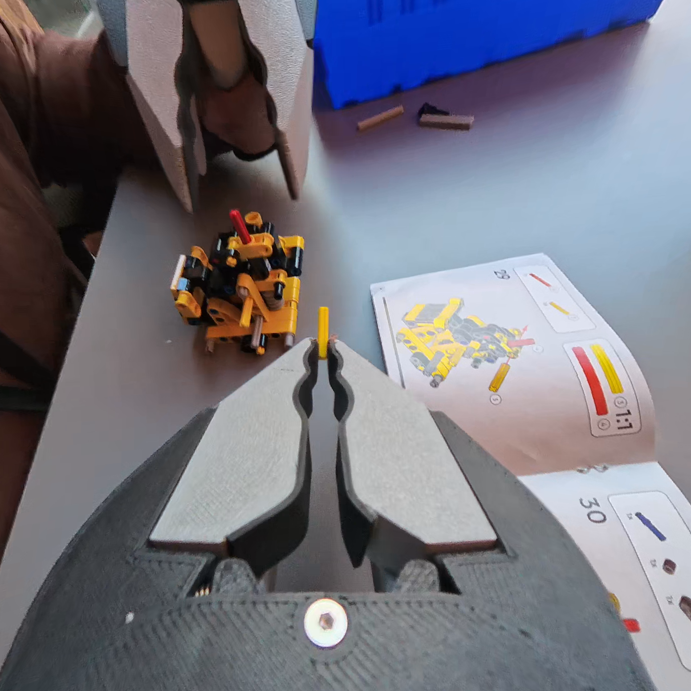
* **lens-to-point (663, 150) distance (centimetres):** 25.0
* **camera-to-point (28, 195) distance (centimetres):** 26.6
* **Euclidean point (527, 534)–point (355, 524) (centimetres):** 3.2
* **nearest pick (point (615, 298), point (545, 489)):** point (545, 489)
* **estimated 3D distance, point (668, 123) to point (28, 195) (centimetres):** 45.0
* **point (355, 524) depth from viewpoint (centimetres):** 6.9
